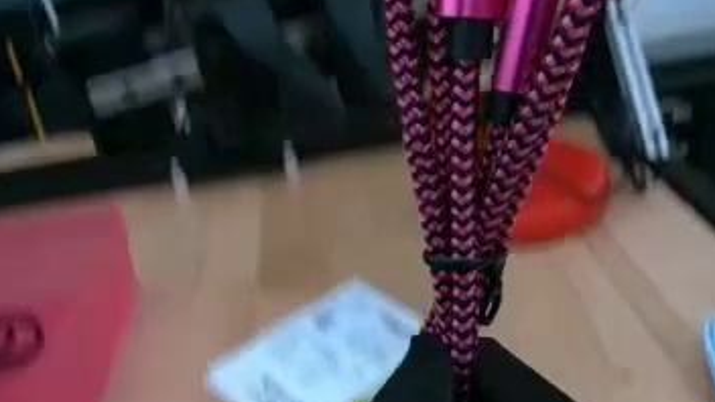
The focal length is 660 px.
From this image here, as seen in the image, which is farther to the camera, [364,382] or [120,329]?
[120,329]

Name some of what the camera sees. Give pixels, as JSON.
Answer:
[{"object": "bundled red cord", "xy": [462, 124]}]

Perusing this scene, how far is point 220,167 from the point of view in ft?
2.096

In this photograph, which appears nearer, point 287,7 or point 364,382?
point 287,7

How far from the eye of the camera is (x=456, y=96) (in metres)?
0.090

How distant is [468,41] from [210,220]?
1.658ft

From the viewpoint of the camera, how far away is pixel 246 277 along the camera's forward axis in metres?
0.486

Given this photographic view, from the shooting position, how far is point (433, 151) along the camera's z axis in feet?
0.310

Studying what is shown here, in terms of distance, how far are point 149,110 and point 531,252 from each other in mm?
292

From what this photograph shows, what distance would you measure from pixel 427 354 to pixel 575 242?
403 mm

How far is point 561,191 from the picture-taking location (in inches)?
19.00

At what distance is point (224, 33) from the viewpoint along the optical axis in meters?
0.254

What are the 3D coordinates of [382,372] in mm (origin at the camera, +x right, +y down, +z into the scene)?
(14, 95, 357)

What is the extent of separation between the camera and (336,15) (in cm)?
26.6

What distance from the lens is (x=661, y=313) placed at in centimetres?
39.2

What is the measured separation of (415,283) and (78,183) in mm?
372

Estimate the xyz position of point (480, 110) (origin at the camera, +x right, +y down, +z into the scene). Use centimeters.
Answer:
(1.7, -1.2, 9.2)

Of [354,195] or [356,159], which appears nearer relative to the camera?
[354,195]
